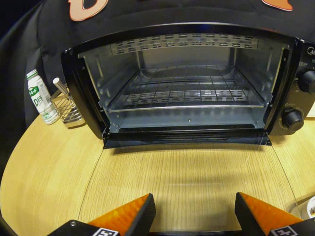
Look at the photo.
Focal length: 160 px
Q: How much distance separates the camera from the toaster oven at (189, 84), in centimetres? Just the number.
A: 29.6
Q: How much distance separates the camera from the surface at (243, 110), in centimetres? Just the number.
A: 21.8
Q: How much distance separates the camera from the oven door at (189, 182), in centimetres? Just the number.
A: 17.1
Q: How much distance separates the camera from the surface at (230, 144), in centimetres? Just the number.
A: 20.7
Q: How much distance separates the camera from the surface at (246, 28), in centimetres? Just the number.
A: 10.3
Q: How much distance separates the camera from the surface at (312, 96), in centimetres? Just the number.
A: 11.8
